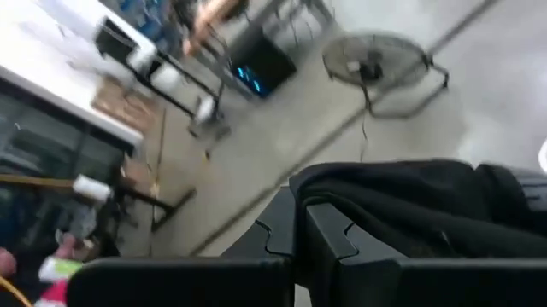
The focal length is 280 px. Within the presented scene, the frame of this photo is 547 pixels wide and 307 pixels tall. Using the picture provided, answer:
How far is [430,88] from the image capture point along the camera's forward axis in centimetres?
166.8

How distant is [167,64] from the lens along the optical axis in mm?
2874

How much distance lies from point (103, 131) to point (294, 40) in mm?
3479

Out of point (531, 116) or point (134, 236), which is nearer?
point (531, 116)

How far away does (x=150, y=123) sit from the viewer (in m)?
4.970

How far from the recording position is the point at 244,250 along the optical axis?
0.061 metres

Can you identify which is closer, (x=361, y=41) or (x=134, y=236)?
(x=361, y=41)

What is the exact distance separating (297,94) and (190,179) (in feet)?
5.059

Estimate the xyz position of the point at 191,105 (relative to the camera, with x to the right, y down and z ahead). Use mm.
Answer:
(-1172, -705, 3824)

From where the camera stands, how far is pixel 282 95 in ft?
8.778

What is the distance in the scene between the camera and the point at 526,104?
1.265 meters

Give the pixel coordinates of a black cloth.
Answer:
[402, 205]

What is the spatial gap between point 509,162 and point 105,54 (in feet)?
10.693

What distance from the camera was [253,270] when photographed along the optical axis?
3.5 cm

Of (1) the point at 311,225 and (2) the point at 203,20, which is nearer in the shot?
(1) the point at 311,225

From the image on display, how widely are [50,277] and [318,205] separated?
190.5cm

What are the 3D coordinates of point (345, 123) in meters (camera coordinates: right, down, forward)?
(0.496, -0.235, 1.967)

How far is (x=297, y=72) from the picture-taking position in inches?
106.40
